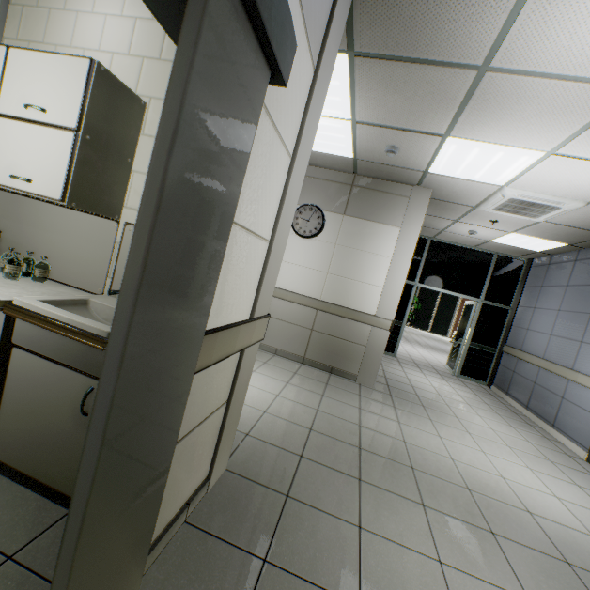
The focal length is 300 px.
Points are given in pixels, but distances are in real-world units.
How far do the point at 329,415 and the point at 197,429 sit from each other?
2.23 metres

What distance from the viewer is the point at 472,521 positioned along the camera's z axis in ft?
7.57

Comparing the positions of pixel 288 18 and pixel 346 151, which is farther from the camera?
pixel 346 151

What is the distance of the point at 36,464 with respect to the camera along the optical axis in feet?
5.04

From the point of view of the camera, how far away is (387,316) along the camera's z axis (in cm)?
485

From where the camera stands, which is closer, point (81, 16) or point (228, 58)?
point (228, 58)

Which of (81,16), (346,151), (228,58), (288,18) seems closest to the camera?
(228,58)

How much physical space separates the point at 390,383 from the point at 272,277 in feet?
14.1

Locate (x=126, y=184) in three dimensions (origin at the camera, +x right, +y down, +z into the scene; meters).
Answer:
(-1.14, -0.75, 2.03)

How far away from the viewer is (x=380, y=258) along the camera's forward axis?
4888 mm

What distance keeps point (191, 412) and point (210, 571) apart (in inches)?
30.5

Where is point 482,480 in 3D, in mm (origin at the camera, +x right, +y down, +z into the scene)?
(1833, 1815, 2954)

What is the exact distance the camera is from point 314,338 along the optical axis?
5.13m

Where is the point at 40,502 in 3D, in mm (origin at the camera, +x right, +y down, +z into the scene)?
(-1303, 1062, 1547)

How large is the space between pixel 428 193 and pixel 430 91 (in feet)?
7.56

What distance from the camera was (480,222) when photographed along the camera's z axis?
5598 millimetres

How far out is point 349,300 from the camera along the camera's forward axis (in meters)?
5.00

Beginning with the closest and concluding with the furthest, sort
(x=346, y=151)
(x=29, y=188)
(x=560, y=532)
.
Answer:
(x=29, y=188) → (x=560, y=532) → (x=346, y=151)

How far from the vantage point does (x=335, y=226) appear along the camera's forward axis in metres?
5.03

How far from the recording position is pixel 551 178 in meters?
3.46

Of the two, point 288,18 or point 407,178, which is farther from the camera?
point 407,178

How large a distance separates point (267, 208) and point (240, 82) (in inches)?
28.6

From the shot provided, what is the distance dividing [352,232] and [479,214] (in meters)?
2.30
